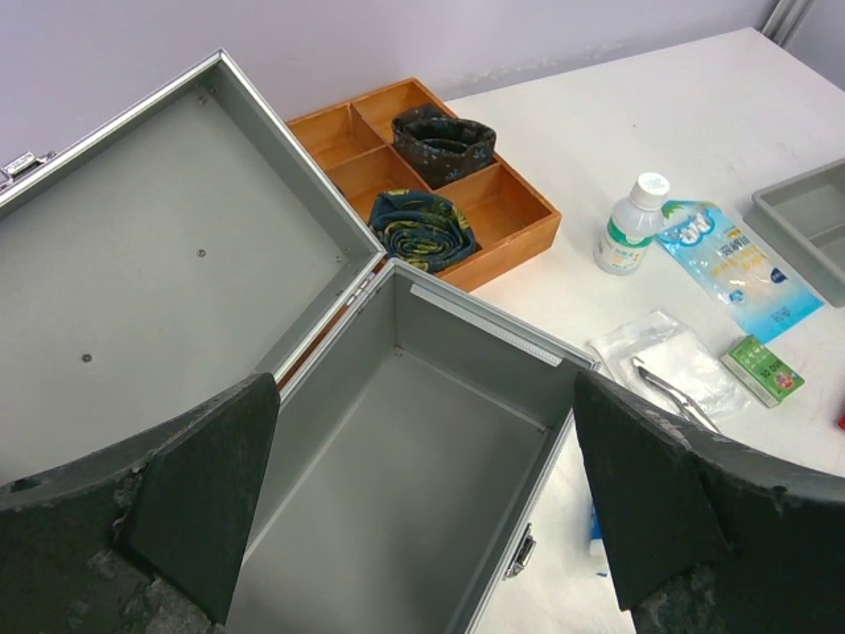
Operator: Would a 70 millimetres slot accommodate the white bottle widthwise? Reply YES or NO.
Robot: YES
Operator: What's the overall length of the white bottle? Say it as you would aloud.
Robot: One hundred three millimetres
Operator: Which of the case seen at (182, 254) and the blue packet seen at (767, 303) is at the greater distance from the camera?
Robot: The blue packet
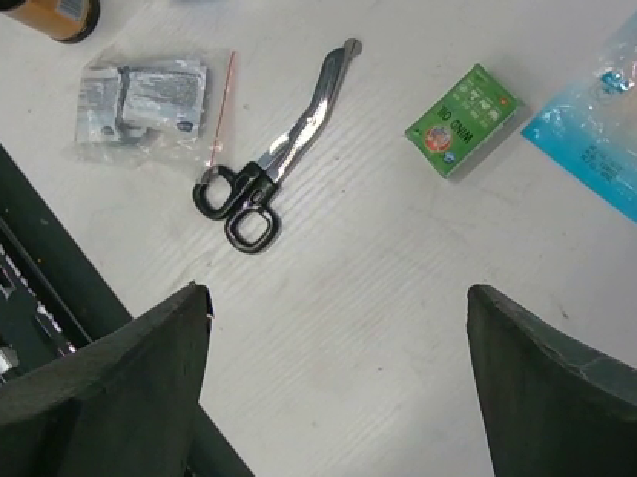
Operator: Would a 19 millimetres slot accommodate the green box widthwise? Reply YES or NO.
Robot: NO
Operator: What's the overall length of the green box? Say it as you would aloud.
Robot: Fifty-five millimetres
